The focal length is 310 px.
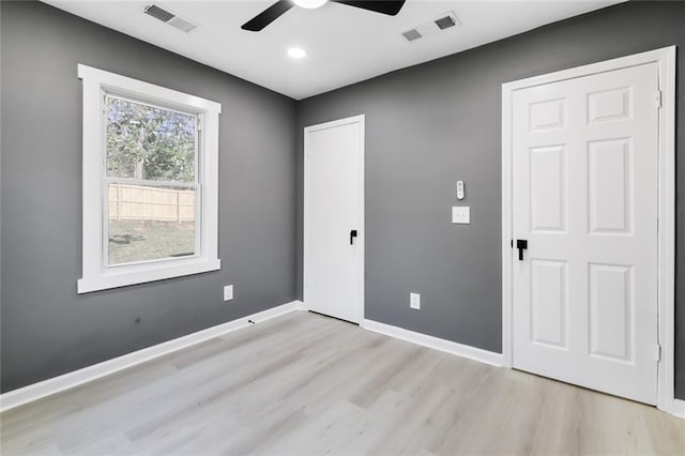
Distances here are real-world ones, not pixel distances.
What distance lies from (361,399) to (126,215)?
7.57 ft

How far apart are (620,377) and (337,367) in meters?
1.93

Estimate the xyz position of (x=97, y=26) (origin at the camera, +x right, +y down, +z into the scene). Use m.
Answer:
(-1.80, -1.48, 2.30)

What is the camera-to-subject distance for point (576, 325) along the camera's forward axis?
2223mm

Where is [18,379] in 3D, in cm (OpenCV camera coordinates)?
(-206, 96, 199)

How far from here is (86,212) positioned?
224 cm

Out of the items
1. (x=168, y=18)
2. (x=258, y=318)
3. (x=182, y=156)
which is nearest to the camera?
(x=168, y=18)

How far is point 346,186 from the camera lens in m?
3.49

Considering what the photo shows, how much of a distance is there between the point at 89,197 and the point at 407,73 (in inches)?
113

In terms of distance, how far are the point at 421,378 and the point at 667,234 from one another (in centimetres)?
183

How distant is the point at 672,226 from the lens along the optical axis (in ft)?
6.26

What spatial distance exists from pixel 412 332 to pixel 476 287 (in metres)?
0.78

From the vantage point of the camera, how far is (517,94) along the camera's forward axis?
2432mm

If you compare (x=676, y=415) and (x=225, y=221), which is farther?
(x=225, y=221)

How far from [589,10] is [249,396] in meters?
3.48

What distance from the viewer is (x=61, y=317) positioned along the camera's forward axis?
2.16 m

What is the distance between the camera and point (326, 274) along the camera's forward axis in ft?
12.1

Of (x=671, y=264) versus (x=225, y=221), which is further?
(x=225, y=221)

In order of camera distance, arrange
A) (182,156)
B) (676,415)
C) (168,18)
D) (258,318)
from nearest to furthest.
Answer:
(676,415)
(168,18)
(182,156)
(258,318)

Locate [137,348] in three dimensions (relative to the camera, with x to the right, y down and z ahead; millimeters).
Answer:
(-1658, 974, 2527)

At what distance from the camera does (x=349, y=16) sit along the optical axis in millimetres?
2213

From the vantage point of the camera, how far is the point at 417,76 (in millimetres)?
2943

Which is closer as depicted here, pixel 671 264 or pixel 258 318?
pixel 671 264
